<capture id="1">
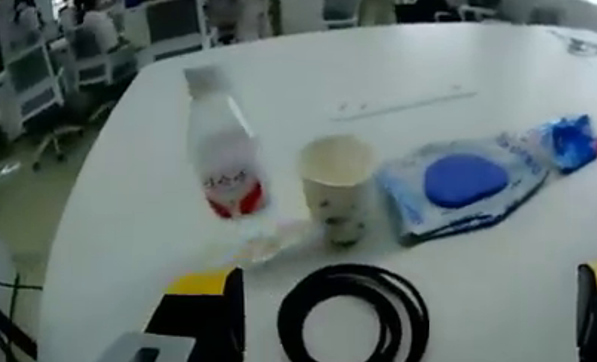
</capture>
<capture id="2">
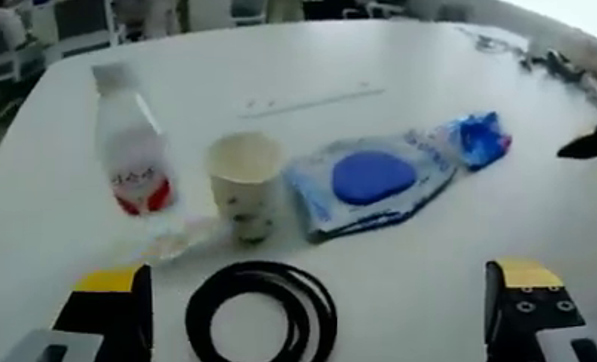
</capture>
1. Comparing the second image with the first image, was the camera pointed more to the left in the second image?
no
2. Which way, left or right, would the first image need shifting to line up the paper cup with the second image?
left
